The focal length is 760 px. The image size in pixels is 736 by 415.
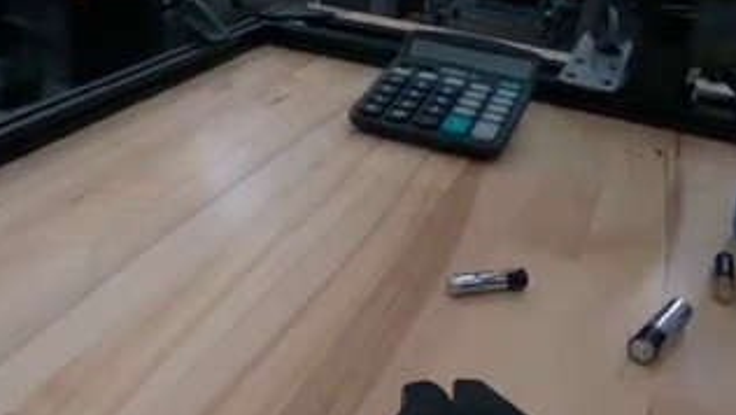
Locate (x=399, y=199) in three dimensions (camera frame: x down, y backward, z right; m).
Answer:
(-0.004, -0.474, 0.020)

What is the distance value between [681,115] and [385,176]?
0.944 ft

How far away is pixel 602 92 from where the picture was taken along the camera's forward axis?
0.66 meters

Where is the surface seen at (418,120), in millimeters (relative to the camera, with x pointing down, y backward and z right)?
(-63, -561, 37)

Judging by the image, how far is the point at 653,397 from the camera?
324 millimetres

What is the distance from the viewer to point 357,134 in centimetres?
56.3

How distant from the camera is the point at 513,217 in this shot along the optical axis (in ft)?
1.53

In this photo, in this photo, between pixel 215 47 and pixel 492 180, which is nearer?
pixel 492 180

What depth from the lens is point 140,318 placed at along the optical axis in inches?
13.40

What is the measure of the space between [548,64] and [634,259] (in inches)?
12.44

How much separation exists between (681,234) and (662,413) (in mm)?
185

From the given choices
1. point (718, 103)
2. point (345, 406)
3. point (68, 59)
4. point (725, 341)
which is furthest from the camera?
point (68, 59)

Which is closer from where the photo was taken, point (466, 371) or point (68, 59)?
point (466, 371)

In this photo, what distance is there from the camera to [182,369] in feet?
1.02

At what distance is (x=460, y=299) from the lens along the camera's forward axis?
14.91 inches

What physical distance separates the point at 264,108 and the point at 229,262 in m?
0.23

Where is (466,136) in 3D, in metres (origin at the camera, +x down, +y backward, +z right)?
(-0.049, -0.545, 0.070)

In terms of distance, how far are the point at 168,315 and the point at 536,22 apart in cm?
340.0

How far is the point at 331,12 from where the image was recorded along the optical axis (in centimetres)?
79.3

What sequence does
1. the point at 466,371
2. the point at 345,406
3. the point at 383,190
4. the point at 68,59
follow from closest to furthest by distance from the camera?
the point at 345,406 → the point at 466,371 → the point at 383,190 → the point at 68,59

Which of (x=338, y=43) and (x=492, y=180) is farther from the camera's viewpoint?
(x=338, y=43)

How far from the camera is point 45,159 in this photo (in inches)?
18.87

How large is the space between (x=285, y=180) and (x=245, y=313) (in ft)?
0.48
